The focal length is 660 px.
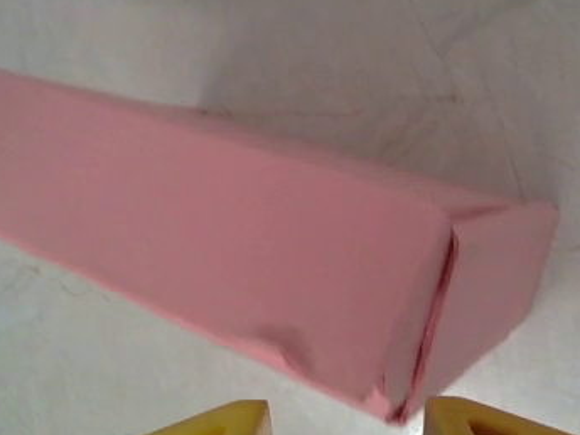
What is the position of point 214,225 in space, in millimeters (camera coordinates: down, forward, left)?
(1, 142, 16)

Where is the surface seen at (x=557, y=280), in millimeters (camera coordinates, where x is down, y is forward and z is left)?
(21, 211, -87)

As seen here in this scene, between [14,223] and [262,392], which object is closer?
[14,223]

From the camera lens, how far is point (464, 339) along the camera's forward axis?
0.488 feet

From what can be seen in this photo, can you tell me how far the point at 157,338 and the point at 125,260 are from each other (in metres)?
0.17

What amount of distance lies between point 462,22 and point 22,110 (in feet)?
0.46

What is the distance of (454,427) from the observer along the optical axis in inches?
3.12

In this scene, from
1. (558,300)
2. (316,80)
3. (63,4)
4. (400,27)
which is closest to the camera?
(558,300)

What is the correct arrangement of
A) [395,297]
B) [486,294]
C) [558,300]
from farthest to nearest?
[558,300]
[486,294]
[395,297]

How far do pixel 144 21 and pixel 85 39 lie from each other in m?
0.04

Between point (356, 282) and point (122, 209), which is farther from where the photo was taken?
point (122, 209)

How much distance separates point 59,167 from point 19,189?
1.2 centimetres

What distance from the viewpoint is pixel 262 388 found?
28.1 cm

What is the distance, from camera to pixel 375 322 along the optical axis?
0.12 meters

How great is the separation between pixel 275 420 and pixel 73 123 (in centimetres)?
15.9

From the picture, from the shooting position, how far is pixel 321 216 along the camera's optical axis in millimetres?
132

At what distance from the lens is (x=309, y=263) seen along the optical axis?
129mm

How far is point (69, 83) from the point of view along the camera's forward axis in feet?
1.07

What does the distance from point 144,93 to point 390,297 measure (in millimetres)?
213

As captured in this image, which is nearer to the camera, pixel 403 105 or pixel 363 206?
pixel 363 206

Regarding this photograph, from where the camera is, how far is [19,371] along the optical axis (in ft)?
1.21

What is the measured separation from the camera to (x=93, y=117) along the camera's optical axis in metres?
0.17

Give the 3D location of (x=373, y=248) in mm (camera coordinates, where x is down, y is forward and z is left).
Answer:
(6, 124, -16)
